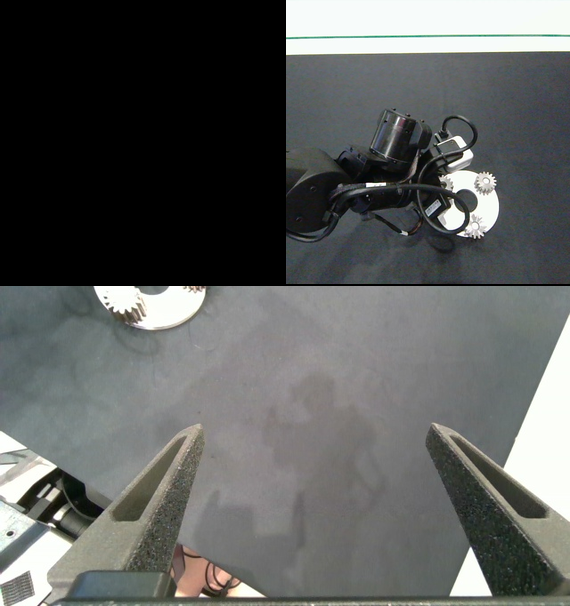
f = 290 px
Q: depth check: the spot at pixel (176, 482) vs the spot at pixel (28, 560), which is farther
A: The spot at pixel (28, 560)
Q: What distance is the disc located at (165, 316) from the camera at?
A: Approximately 14.6 inches
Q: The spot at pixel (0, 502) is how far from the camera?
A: Approximately 14.2 inches
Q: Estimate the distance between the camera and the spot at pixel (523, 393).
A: Approximately 18.1 inches
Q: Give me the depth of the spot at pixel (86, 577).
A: Approximately 2.4 inches
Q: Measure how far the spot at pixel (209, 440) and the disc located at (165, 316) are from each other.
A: Approximately 6.8 inches
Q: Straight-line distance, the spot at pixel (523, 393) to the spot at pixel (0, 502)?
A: Approximately 29.9 inches
